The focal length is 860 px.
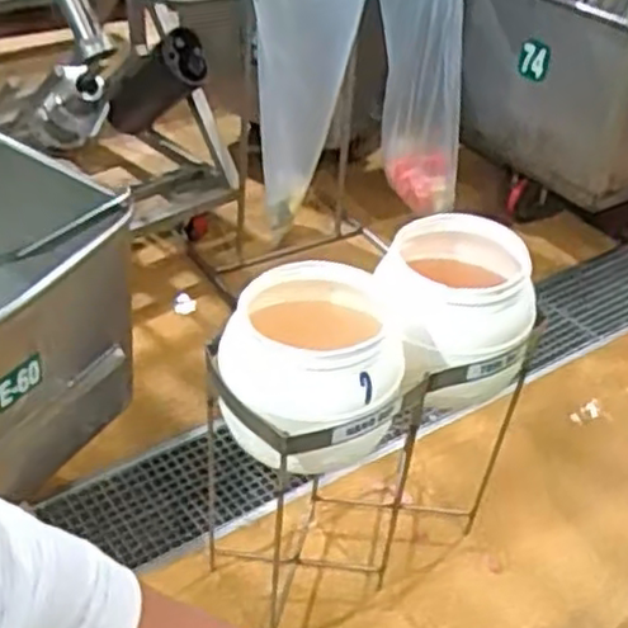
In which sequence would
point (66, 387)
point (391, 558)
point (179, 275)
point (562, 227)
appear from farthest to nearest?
1. point (562, 227)
2. point (179, 275)
3. point (391, 558)
4. point (66, 387)

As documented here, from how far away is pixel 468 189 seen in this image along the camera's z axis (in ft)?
9.316

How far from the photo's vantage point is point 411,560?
1.728m

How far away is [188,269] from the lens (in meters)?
2.536

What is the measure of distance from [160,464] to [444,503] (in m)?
0.634

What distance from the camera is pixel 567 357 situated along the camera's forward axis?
2.338m

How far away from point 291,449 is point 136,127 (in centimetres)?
151.1

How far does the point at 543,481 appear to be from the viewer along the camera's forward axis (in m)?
2.011

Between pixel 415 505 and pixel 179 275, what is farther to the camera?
pixel 179 275

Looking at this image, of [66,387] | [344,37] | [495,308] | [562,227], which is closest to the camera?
[495,308]

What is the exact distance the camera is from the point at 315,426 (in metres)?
1.182

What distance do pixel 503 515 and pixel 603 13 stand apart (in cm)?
138.6

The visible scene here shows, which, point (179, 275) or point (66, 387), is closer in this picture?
point (66, 387)

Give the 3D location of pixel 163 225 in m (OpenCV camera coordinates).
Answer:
(-0.423, -0.243, 2.443)

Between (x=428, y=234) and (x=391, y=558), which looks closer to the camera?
(x=428, y=234)

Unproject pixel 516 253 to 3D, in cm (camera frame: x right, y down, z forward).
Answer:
(33.0, -9.6, 141.8)

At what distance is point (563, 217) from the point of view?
2.756m

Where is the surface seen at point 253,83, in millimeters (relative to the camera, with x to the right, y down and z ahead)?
(-179, -671, 2597)

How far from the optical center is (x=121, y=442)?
6.527 ft

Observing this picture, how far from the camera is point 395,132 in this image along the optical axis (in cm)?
264.1

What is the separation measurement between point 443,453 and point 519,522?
0.239 m

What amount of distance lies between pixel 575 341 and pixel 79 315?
142.9cm

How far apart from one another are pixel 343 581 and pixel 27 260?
841 mm
